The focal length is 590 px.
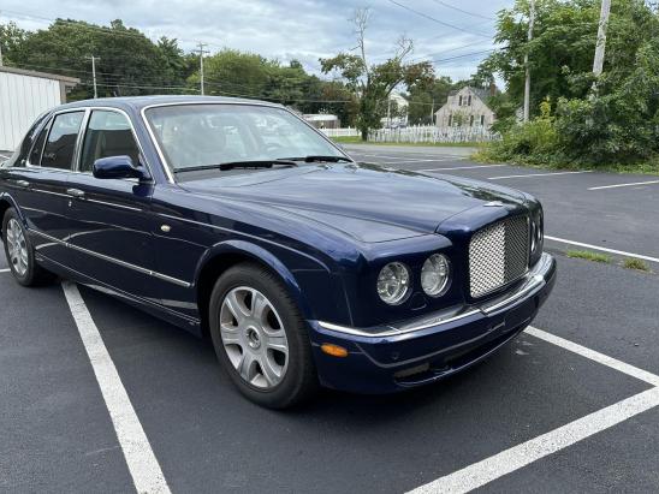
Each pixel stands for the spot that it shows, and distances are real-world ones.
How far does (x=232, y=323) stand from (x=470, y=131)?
3742 cm

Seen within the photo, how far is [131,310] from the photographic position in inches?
186

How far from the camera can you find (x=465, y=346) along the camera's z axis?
2.79 metres

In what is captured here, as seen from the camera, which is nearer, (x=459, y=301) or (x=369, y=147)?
(x=459, y=301)

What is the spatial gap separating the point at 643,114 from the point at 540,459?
1744cm

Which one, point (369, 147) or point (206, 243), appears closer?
point (206, 243)

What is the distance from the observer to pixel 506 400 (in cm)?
320

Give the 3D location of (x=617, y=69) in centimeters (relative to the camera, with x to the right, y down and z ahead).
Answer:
(830, -513, 1731)

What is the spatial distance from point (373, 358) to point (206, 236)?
47.3 inches

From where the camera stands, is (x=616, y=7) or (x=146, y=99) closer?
(x=146, y=99)

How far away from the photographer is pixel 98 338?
4.15 meters

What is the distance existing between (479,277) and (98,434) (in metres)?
2.04

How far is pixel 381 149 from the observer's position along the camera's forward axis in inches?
1302

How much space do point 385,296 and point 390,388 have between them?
1.38 ft

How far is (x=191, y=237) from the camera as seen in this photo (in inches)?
130

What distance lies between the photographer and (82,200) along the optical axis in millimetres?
4203

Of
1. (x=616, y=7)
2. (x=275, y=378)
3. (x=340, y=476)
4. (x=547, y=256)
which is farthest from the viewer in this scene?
(x=616, y=7)

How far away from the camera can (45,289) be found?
5.38 m

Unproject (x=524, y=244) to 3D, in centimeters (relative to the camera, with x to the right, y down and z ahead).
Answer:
(110, -1, 336)

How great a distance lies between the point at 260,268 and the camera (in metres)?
2.98

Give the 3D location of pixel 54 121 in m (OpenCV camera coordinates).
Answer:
(-2.32, -1.06, 4.99)

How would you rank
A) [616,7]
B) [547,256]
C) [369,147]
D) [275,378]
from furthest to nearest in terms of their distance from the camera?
[369,147], [616,7], [547,256], [275,378]

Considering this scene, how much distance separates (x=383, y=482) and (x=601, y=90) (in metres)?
17.6
